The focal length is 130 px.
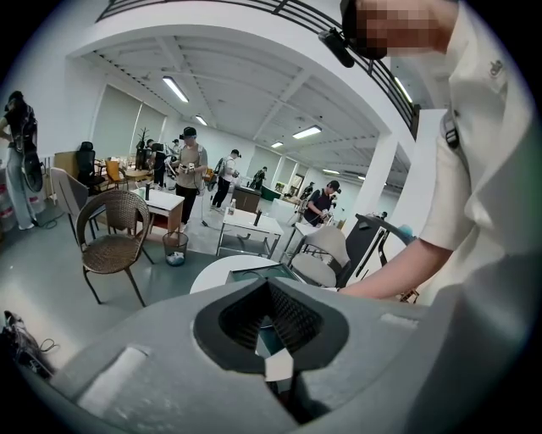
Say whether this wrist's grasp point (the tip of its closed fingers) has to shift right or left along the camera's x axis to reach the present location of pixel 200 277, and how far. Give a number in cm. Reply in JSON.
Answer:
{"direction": "left", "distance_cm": 24.3}

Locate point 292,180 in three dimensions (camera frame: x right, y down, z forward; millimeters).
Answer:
(960, -1275, 4686)

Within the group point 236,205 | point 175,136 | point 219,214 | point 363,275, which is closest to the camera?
point 363,275

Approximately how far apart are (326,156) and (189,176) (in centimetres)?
466.9

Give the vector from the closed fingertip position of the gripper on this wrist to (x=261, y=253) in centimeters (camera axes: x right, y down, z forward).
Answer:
(-8.3, 43.6, 147.8)

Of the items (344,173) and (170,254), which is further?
(344,173)

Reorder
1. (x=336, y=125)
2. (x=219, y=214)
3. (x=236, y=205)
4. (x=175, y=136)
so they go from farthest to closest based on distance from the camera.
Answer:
(x=175, y=136)
(x=236, y=205)
(x=219, y=214)
(x=336, y=125)

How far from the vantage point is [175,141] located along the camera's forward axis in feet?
13.693

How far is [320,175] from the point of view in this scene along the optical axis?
183.02 inches

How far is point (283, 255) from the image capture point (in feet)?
7.024

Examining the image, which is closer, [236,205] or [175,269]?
[175,269]

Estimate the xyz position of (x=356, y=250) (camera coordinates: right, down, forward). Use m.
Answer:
(0.970, 0.387, 1.190)

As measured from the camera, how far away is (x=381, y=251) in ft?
3.114

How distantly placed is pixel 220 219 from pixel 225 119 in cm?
382.6

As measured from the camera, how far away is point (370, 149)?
2.497m

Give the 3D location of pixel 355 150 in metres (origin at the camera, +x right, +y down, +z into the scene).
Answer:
(2.487, -1.815, 2.970)

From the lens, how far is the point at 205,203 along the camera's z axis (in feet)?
11.311

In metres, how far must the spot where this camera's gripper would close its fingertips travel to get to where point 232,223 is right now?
1.251

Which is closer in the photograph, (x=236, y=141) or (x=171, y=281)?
(x=171, y=281)

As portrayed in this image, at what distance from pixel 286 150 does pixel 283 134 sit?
676 millimetres

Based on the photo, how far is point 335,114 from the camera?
1.915m

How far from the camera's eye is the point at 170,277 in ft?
3.097

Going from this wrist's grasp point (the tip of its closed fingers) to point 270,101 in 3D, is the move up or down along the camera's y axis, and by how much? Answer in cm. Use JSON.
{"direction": "up", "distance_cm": 250.1}

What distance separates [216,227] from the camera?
2.536 m

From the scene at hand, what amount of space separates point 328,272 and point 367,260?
0.435m

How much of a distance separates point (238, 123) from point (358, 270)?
210.08 inches

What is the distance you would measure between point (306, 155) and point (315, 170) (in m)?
0.693
